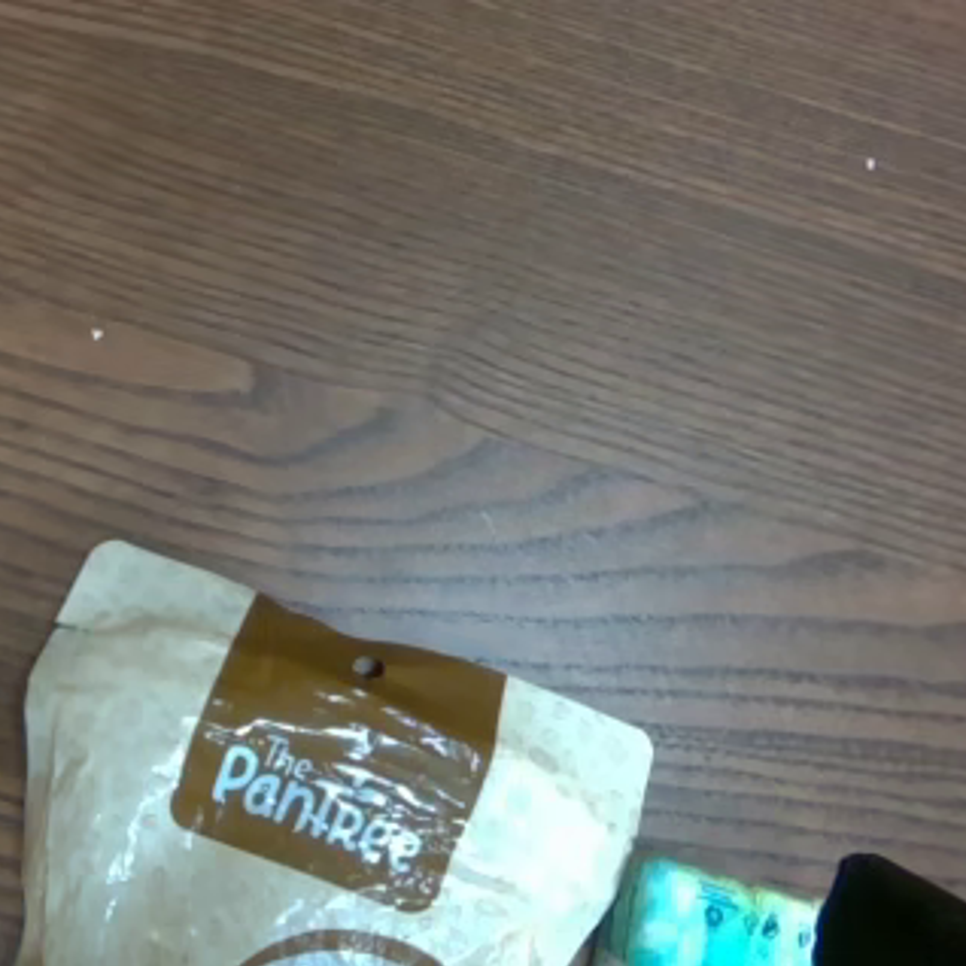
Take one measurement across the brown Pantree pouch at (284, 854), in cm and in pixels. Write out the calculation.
Actual size ≈ 14.0 cm
Edge pixels: (29, 815), (609, 904)
Size in pixels = √((609 − 29)² + (904 − 815)²) = 587 px
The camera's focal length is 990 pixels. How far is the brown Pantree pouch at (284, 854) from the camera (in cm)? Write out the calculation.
Depth = focal length × actual size ÷ size in pixels = 990 × 14.0 ÷ 587 = 23.6 cm
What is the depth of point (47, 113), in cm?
27.9
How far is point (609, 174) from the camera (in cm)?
29.3
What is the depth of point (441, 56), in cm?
29.4
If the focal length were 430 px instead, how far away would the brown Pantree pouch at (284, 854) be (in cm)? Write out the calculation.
Depth = focal length × actual size ÷ size in pixels = 430 × 14.0 ÷ 587 = 10.3 cm
